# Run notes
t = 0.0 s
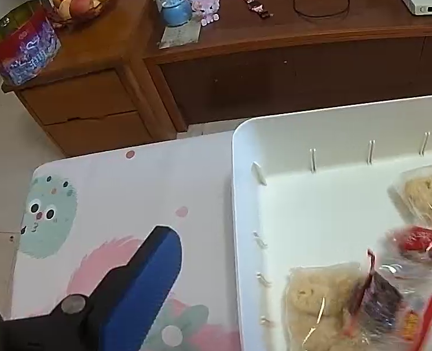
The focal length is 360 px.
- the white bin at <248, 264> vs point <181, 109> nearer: white bin at <248, 264>
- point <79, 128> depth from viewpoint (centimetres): 118.1
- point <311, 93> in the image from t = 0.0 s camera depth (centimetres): 115.8
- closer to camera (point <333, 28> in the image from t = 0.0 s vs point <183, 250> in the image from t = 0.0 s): point <183, 250> in the image from t = 0.0 s
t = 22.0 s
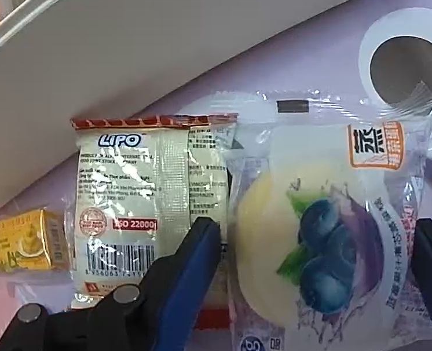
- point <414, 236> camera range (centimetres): 9.0
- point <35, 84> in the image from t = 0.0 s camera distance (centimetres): 100.0
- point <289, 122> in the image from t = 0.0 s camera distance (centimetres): 30.4
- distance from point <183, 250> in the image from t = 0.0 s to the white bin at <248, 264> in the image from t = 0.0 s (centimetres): 11.1
